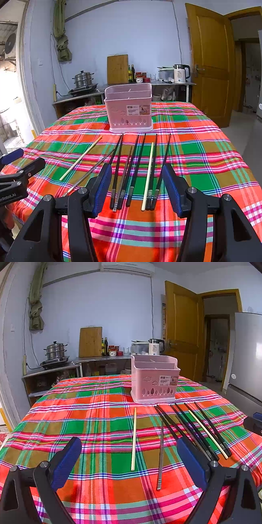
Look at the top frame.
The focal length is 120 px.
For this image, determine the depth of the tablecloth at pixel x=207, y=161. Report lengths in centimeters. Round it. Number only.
24
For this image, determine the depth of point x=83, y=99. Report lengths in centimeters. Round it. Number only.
153
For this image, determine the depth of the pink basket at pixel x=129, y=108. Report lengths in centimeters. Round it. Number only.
37
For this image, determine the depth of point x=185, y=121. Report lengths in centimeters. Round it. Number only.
41
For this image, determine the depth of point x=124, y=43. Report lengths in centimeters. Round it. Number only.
148
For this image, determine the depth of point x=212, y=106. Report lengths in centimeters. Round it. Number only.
152
